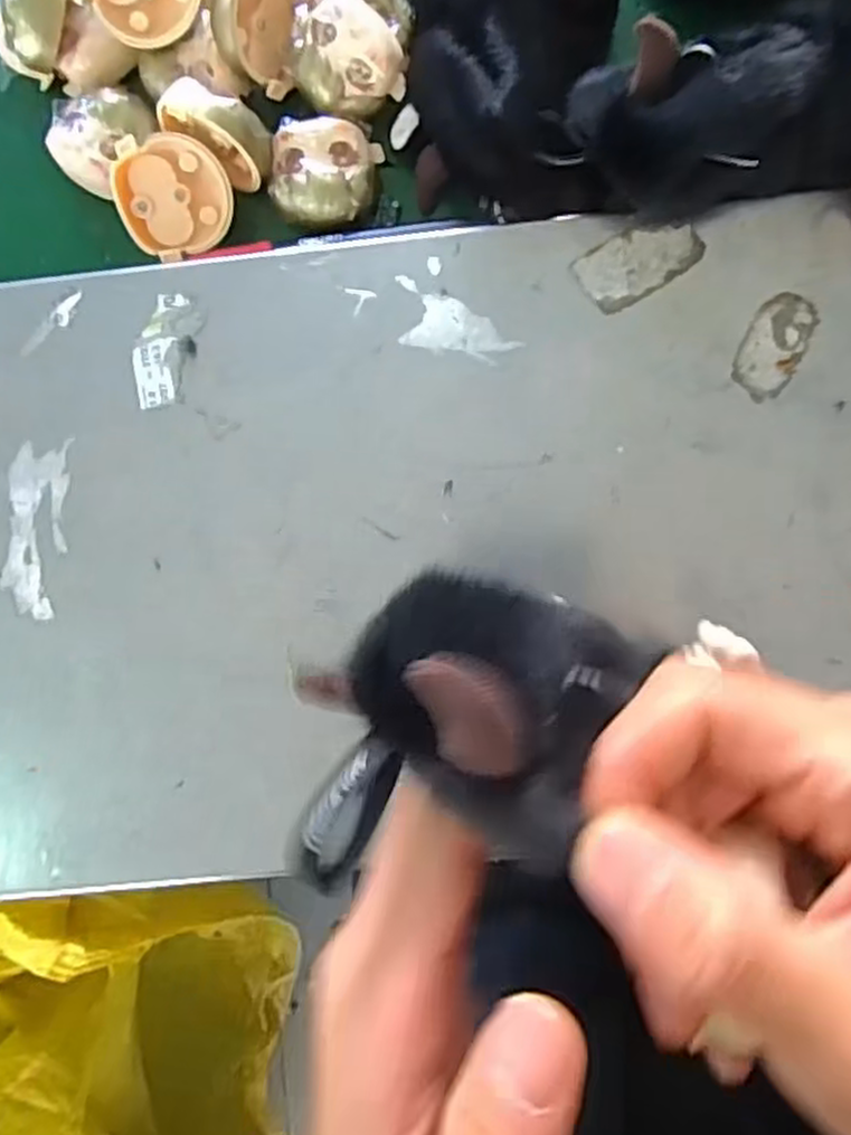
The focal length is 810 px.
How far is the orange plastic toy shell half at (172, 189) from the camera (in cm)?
34.7
